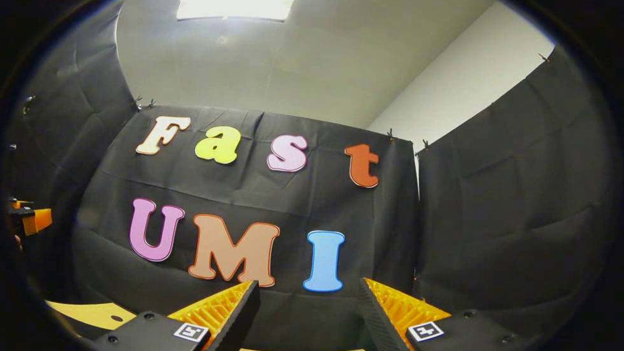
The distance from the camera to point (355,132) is 132cm.
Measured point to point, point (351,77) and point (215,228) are 271cm apart.
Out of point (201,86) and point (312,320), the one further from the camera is point (201,86).
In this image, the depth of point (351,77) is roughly 257cm.
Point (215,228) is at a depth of 76cm.
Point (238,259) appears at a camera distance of 71cm.
